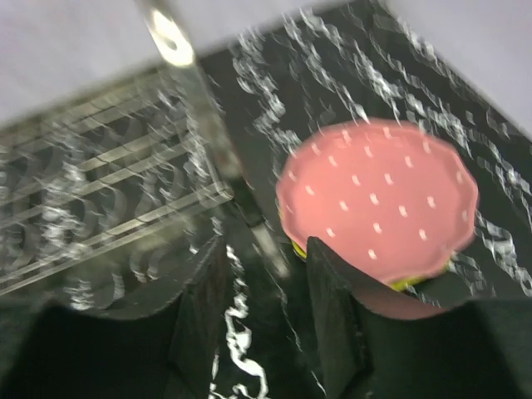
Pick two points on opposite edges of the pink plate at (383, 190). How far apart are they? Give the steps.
Real size: about 19.9 cm
Opposite edges: (288, 159), (472, 233)
Size in pixels = sqrt((472 - 288)^2 + (233 - 159)^2) = 198 px
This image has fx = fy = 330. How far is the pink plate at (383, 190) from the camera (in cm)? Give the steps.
Distance = focal length * real size / size in pixels = 330 * 19.9 / 198 = 33.2 cm
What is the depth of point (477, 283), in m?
0.311
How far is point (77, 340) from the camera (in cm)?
4.3
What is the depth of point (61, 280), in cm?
40.2
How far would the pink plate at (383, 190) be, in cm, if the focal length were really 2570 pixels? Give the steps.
Distance = focal length * real size / size in pixels = 2570 * 19.9 / 198 = 258.3 cm
